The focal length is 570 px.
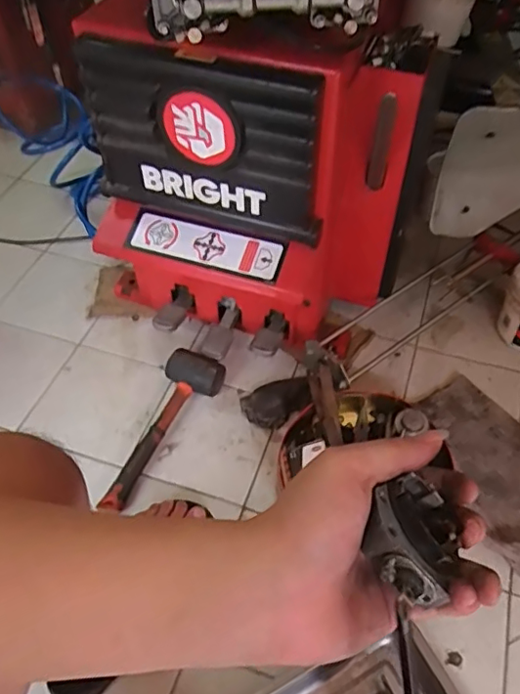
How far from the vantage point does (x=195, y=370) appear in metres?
0.94

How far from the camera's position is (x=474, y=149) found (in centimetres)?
83.5

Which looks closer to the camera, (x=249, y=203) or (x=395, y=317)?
(x=249, y=203)

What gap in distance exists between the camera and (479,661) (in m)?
0.72

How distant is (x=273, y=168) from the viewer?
2.446 feet

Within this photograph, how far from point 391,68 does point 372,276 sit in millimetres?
343

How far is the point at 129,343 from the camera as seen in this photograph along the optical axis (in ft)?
3.46

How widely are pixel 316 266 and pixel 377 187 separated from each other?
15.5 cm

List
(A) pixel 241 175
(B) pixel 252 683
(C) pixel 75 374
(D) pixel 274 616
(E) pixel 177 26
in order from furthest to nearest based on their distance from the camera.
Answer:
1. (C) pixel 75 374
2. (A) pixel 241 175
3. (B) pixel 252 683
4. (E) pixel 177 26
5. (D) pixel 274 616

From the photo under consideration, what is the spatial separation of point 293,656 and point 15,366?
0.92m

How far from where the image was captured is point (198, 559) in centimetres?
24.6

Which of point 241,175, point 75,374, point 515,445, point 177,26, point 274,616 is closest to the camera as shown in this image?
point 274,616

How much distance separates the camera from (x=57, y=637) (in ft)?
0.81

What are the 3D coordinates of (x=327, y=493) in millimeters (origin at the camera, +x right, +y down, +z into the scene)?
(30, 64, 246)

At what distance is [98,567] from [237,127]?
605 mm

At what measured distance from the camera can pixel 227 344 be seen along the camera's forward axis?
101.2cm

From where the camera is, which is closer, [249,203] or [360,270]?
[249,203]

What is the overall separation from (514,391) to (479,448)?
15.8 centimetres

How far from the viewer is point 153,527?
261 mm

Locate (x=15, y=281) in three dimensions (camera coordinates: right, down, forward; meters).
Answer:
(-0.502, -0.134, 1.190)

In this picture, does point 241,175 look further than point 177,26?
Yes

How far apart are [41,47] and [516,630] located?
1.38 meters

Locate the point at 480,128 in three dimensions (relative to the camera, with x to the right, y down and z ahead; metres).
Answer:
(0.320, -0.317, 0.803)
